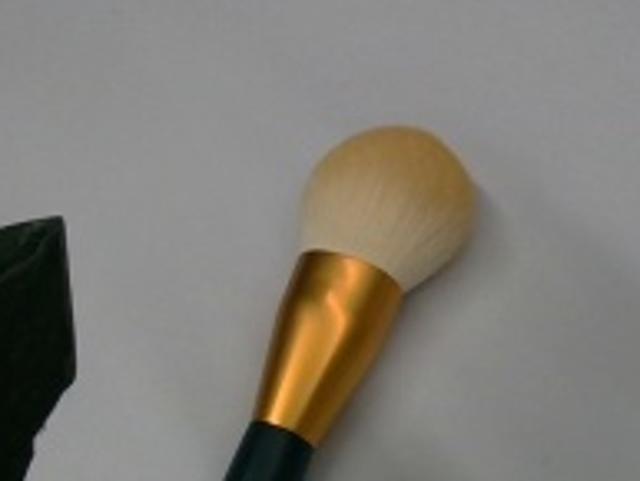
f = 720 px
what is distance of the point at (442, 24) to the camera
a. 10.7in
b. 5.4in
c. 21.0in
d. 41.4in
a.
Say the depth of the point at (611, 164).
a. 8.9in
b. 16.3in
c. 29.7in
a.
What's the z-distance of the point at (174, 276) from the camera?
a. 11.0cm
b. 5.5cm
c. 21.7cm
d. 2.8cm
c.
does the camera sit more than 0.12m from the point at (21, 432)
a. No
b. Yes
a.
